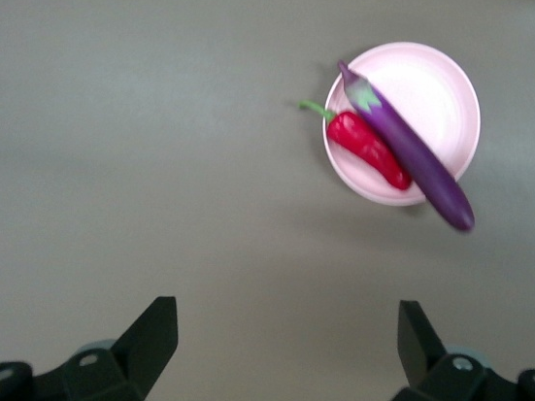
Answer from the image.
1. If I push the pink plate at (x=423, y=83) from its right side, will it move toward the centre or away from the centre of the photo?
toward the centre
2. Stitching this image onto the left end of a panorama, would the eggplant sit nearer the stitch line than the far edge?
yes
